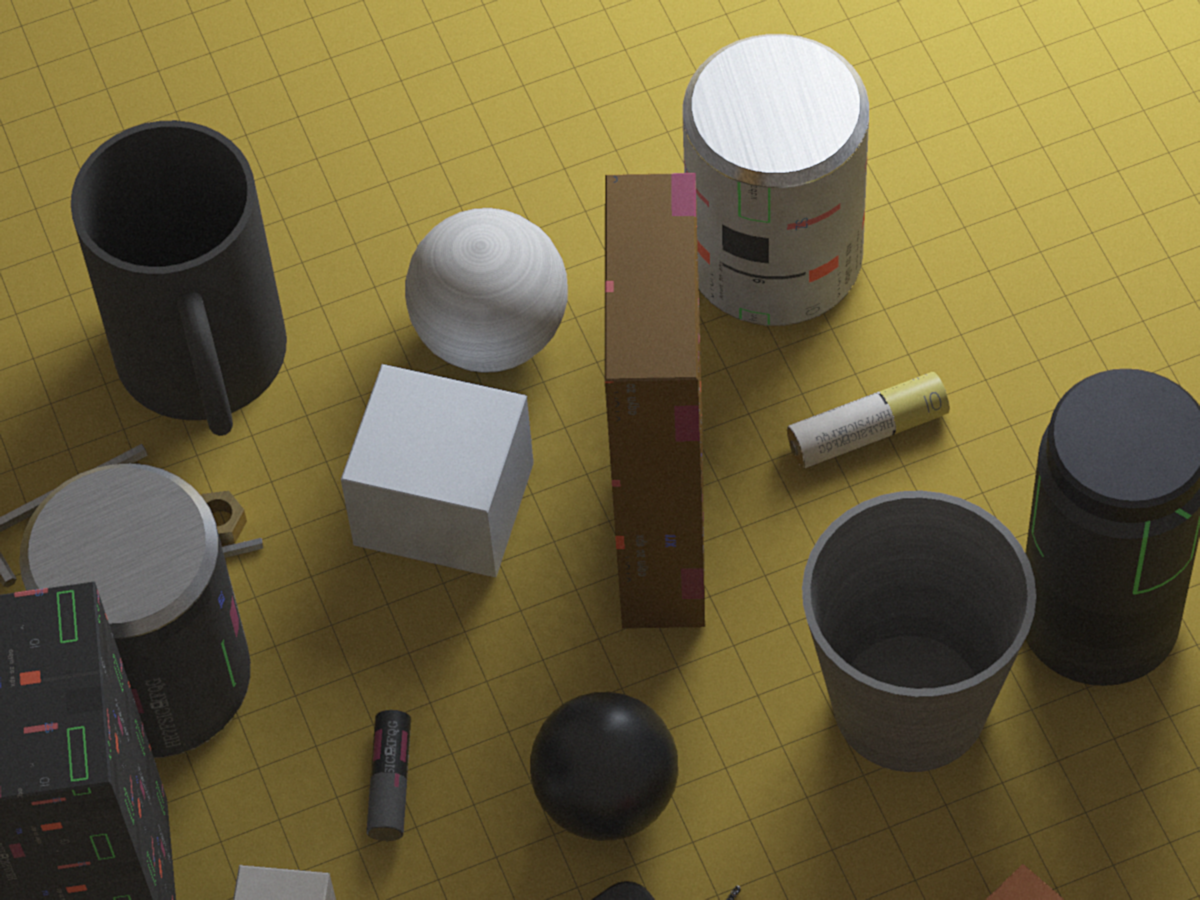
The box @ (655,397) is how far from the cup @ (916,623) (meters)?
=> Roughly 0.19 m.
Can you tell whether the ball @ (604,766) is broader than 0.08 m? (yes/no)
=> No.
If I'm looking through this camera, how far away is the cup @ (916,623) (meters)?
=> Roughly 1.44 m.
